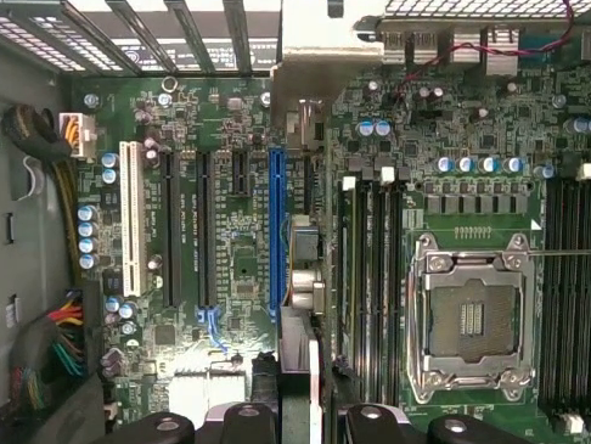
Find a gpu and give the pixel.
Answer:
(302, 330)

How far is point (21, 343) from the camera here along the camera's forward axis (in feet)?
0.69

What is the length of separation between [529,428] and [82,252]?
11.41 inches

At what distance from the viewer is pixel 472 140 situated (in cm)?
28.3

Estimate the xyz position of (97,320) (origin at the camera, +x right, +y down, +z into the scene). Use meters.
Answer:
(-0.112, 0.056, 0.267)

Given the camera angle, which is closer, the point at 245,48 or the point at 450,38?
the point at 245,48

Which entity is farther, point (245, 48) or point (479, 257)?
point (479, 257)

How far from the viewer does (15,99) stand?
0.22m

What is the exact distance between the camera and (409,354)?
288 millimetres

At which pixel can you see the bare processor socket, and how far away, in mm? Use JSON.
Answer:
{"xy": [472, 320], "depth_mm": 288}

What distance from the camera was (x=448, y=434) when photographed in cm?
9.7

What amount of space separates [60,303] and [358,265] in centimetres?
16.4

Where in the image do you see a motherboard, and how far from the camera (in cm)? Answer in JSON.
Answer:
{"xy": [474, 170], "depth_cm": 28.3}

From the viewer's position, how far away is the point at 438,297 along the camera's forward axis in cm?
28.5

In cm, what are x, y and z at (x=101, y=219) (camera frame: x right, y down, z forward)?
(-11.1, -0.1, 27.1)

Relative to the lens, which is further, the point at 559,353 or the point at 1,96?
the point at 559,353

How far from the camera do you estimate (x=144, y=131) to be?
10.70 inches

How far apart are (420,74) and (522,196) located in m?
0.09

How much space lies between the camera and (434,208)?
278 millimetres

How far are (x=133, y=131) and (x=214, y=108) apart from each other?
0.159ft
